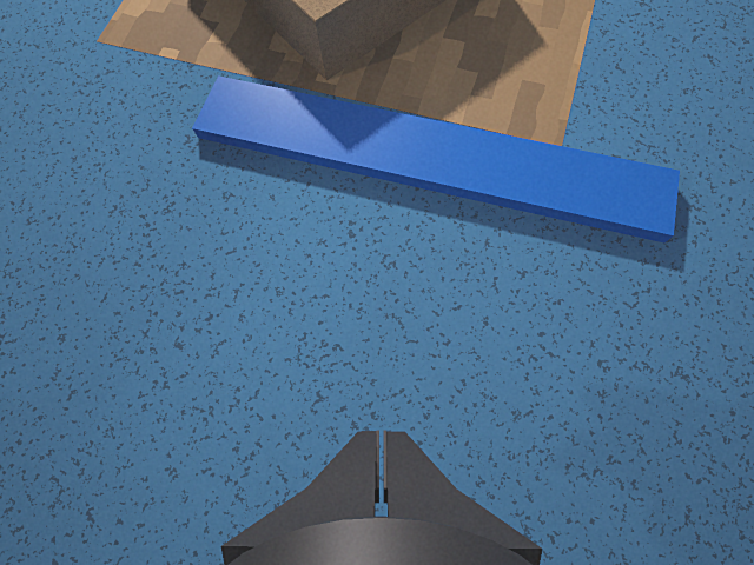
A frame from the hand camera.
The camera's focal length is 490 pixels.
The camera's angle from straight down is 21°.
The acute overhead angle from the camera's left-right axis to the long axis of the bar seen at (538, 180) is 16°.
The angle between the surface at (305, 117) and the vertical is 90°.
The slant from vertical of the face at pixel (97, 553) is 90°.
